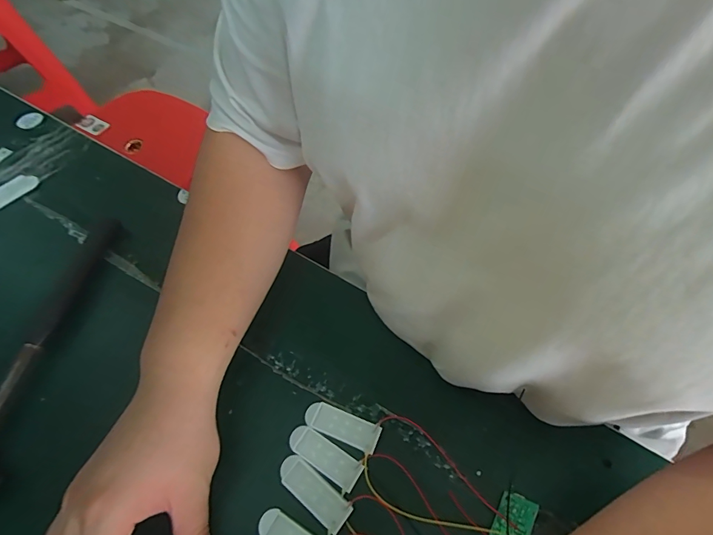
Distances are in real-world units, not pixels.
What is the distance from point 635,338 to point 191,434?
0.840ft

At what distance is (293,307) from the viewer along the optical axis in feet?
1.17

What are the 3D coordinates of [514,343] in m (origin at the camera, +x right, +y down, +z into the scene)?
(0.083, 0.039, 0.206)

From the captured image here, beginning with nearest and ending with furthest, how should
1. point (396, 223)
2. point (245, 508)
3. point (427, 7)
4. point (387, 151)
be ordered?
point (427, 7), point (387, 151), point (396, 223), point (245, 508)

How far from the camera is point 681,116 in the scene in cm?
11.0

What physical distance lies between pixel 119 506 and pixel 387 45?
0.901 feet

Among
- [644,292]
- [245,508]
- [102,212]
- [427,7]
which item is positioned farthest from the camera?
[102,212]

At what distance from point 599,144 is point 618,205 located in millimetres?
21

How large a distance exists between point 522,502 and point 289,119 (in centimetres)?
31.2

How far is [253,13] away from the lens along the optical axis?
25.7 cm

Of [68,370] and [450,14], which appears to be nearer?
[450,14]

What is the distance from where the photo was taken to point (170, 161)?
918mm

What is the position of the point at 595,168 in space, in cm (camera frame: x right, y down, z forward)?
(8.2, -3.4, 13.3)

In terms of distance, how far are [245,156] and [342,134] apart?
5.49 inches

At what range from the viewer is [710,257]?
0.12m

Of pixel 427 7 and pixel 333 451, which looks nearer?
pixel 427 7

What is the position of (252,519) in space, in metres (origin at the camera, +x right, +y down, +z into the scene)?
(-0.070, 0.171, 0.278)

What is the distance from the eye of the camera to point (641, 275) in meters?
0.13

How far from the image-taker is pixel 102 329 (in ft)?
1.17

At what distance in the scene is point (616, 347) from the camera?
151 mm

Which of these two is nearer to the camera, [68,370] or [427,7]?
[427,7]

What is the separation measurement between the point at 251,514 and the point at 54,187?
0.39 meters

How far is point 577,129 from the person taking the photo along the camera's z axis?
13.4 centimetres
